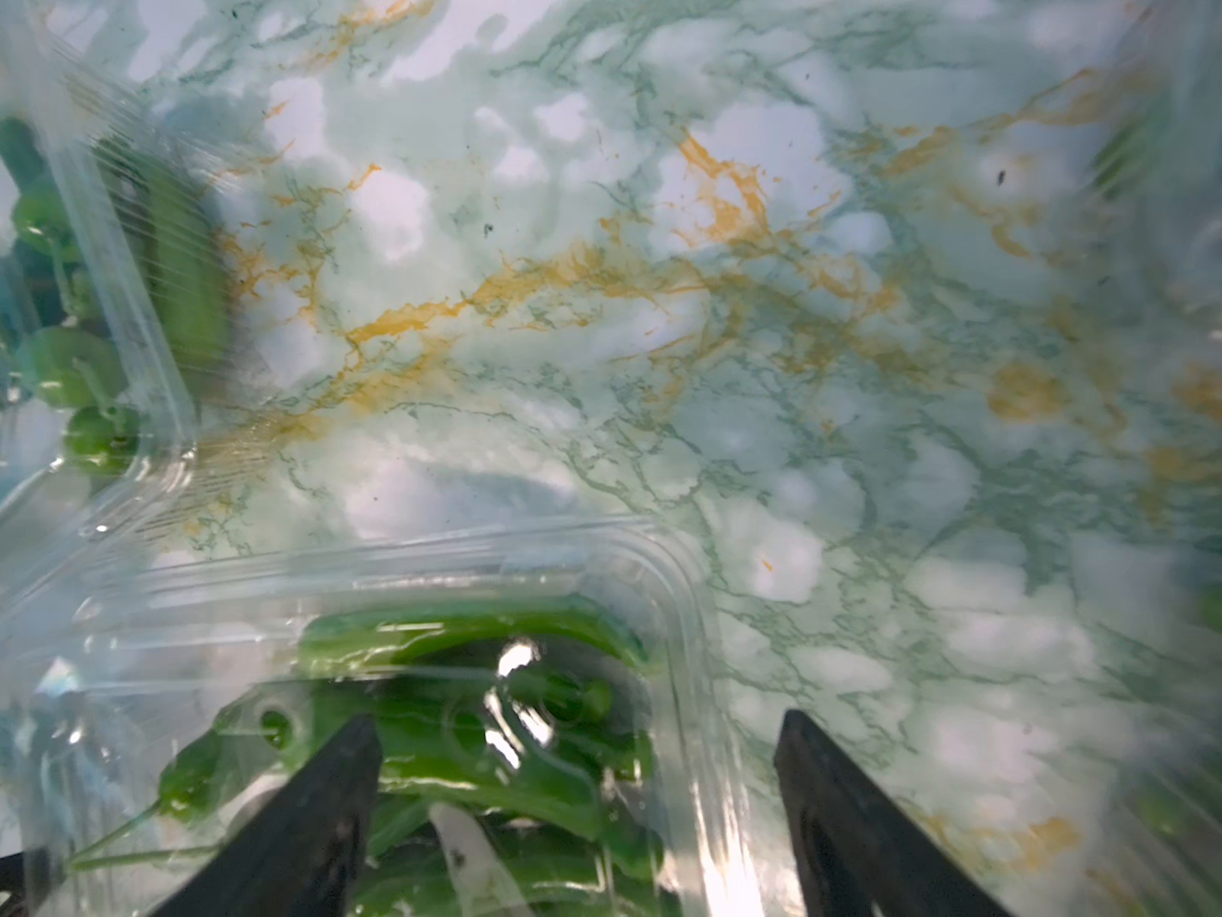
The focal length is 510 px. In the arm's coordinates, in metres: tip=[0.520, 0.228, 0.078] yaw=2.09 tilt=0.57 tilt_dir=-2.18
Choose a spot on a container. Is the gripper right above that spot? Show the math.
Container: pixel (517, 651)
Going straight down, the gripper lands at: (610, 656)
Error right in the picture ≈ -0.024 m
Error up in the picture ≈ 0.000 m
Picture right, in the arm's axes = (cos(yaw), sin(yaw)) = (cos(2.09), sin(2.09)) = (-0.496, 0.868)
Picture up, in the arm's axes = (-sin(yaw), cos(yaw)) = (-0.868, -0.496)
Move = error right × picture right + error up × picture up = -0.024 × (-0.496, 0.868) + 0.000 × (-0.868, -0.496) = (0.012, -0.021) m
Target = tip + move = (0.520, 0.228) + (0.012, -0.021) = (0.532, 0.207) m
Length of the move = √(0.012² + (-0.021)²) = 0.024 m
Lined up (within 0.02 m)? 0.024 ≥ 0.02, so no
